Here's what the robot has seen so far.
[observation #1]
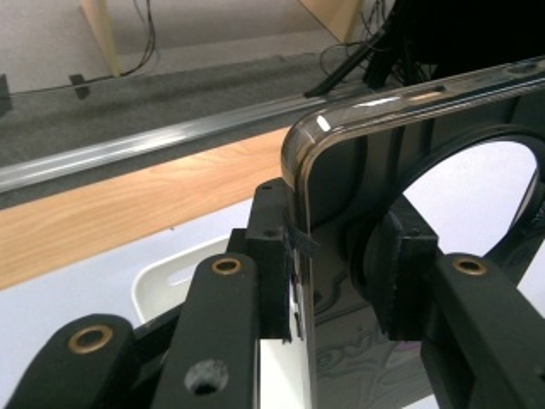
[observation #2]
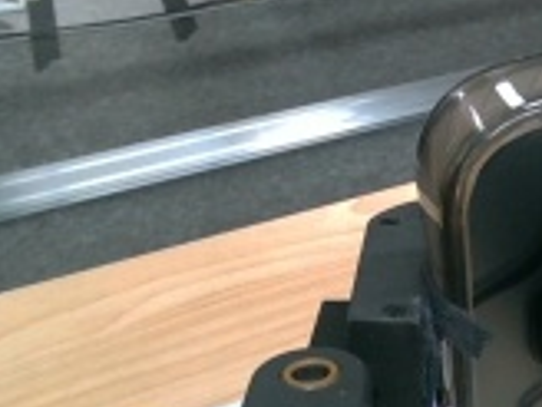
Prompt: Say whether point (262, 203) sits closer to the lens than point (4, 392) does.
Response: no

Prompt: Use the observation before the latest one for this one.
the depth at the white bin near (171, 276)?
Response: I'd estimate 35.6 centimetres.

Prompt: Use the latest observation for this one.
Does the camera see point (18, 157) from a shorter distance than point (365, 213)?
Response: no

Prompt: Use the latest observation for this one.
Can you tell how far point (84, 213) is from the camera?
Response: It's roughly 128.3 centimetres from the lens.

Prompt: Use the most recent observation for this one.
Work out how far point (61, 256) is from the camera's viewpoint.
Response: Estimated at 123.5 centimetres.

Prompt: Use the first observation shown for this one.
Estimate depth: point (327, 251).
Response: Estimated at 8.8 centimetres.

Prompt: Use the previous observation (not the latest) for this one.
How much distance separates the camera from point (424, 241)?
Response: 7.6 centimetres.

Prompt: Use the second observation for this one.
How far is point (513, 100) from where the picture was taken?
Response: Close to 7.4 centimetres.

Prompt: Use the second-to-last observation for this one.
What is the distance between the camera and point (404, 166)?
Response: I'd say 8.1 centimetres.

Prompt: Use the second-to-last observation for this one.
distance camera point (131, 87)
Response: About 152.6 centimetres.

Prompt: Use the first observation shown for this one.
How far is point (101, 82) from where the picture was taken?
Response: Estimated at 151.7 centimetres.

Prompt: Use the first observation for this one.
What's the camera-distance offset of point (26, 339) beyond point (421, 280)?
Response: My estimate is 23.6 centimetres.

